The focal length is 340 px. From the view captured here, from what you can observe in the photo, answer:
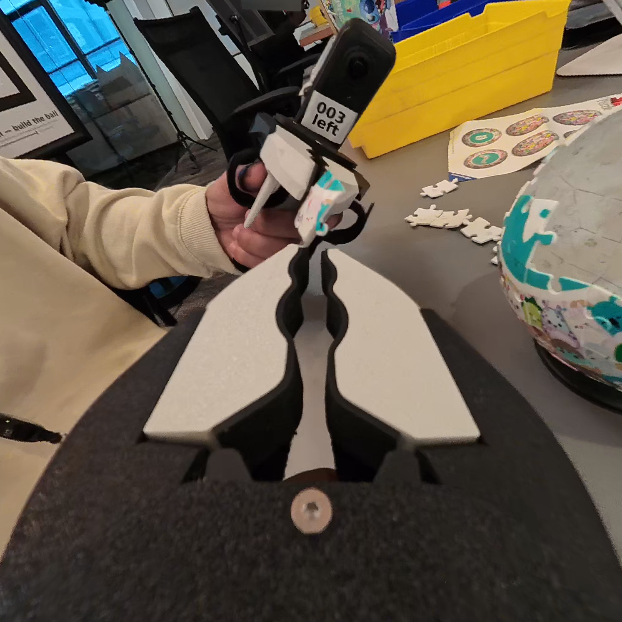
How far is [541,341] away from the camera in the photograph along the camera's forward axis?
157mm

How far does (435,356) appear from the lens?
8.1 centimetres

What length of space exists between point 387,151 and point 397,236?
220 millimetres

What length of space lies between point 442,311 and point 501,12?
56.1 centimetres

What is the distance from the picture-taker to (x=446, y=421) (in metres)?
0.068

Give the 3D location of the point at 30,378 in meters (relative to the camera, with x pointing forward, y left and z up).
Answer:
(0.289, 0.232, -0.053)

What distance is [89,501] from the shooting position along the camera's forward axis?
57 mm

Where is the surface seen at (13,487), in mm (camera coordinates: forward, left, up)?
(250, 205, -119)

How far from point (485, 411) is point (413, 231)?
0.284 meters

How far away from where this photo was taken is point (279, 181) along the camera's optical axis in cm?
16.2

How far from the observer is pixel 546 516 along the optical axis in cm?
5.5

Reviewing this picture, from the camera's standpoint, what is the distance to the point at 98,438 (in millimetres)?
65

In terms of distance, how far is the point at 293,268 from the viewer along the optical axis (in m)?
0.111

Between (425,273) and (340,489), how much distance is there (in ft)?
0.828

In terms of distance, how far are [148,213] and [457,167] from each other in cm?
35.1

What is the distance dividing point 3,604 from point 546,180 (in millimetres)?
190

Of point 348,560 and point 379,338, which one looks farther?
point 379,338

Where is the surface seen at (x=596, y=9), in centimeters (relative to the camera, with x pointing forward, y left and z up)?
(50.8, -48.4, 51.2)

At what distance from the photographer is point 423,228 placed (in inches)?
12.79

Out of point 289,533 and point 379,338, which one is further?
point 379,338
